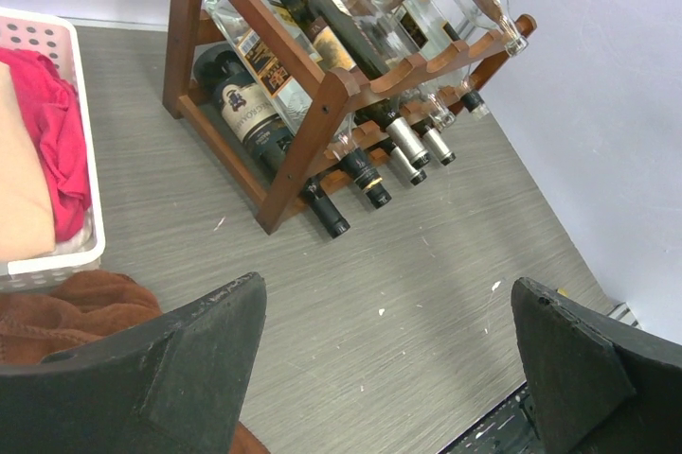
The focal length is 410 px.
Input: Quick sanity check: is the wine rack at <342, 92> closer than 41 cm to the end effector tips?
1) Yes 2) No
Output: 1)
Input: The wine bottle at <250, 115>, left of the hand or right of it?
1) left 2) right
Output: 1)
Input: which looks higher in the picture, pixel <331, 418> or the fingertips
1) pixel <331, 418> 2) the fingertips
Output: 2)
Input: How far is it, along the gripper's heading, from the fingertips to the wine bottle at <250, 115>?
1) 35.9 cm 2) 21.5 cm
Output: 1)
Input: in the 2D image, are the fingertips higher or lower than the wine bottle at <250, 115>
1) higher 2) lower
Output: 2)
